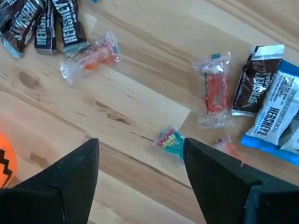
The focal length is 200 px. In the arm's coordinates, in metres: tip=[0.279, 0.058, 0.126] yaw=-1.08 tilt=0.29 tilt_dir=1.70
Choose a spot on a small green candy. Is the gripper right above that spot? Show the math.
Small green candy: pixel (172, 142)
Where the gripper would land: (166, 98)
Gap right in the image ≈ 0.011 m
Gap up in the image ≈ -0.050 m
Image right, in the arm's axes = (cos(yaw), sin(yaw)) = (cos(-1.08), sin(-1.08)) = (0.471, -0.882)
Image up, in the arm's axes = (-sin(yaw), cos(yaw)) = (0.882, 0.471)
Move = gap right · image right + gap up · image up = 0.011 · (0.471, -0.882) + (-0.050) · (0.882, 0.471) = (-0.039, -0.033) m
Target = tip + move = (0.279, 0.058) + (-0.039, -0.033) = (0.240, 0.025) m
Distance to move = √((-0.039)² + (-0.033)²) = 0.051 m
Lined up (within 0.02 m)? 0.051 ≥ 0.02, so no
